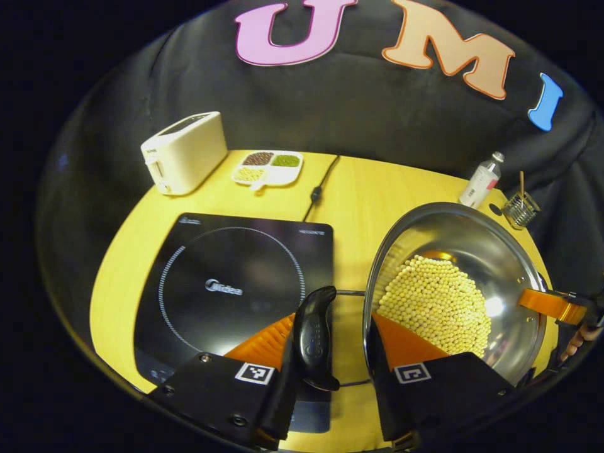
Prompt: The spot at pixel [226, 194] or the spot at pixel [438, 368]: which one is nearer the camera?
Response: spot at pixel [438, 368]

Prompt: Distance between the spot at pixel [282, 325] and the spot at pixel [226, 194] please
Give it in cm. Number only.
Response: 35.7

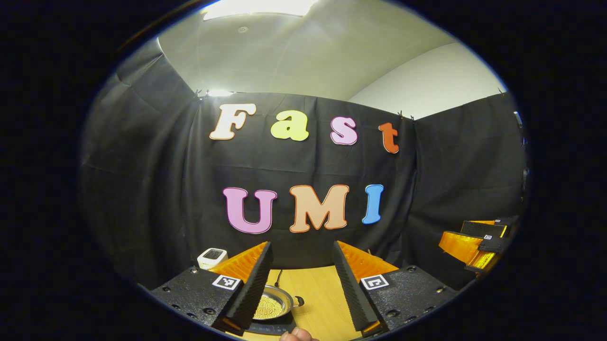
Prompt: The spot at pixel [415, 137] or the spot at pixel [226, 200]: which one is nearer the camera?
Response: spot at pixel [226, 200]

Prompt: Distance between the spot at pixel [291, 91] and the spot at pixel [415, 137] please
Give it in cm. Number only.
Response: 204.2

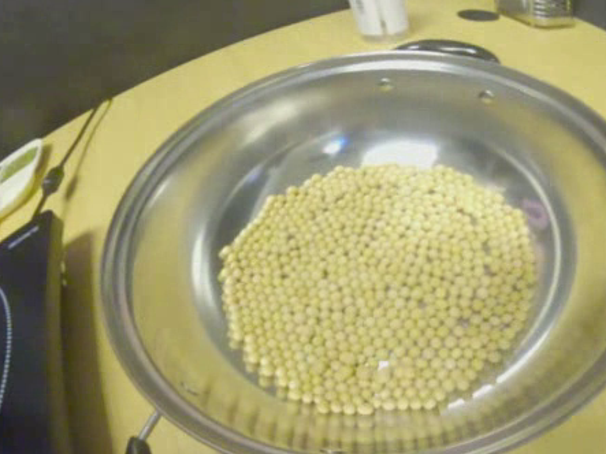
Prompt: The spot at pixel [244, 331] or the spot at pixel [344, 211]: which one is nearer the camera?
Response: spot at pixel [244, 331]

Prompt: Distance between the spot at pixel [344, 211] and the spot at pixel [365, 123] please
Give it in cm. Number only.
Response: 6.9

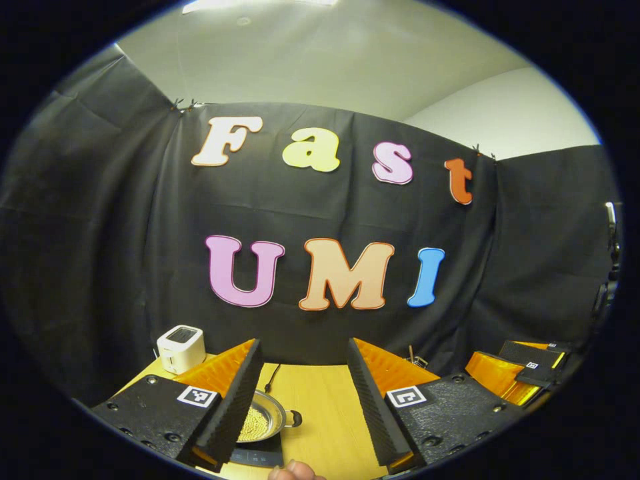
Prompt: The spot at pixel [201, 377] or the spot at pixel [453, 237]: which one is nearer the camera?
Response: spot at pixel [201, 377]

Prompt: Distance between the spot at pixel [238, 280] and the spot at pixel [456, 116] please
Give it in cm. Number only.
Response: 190.5

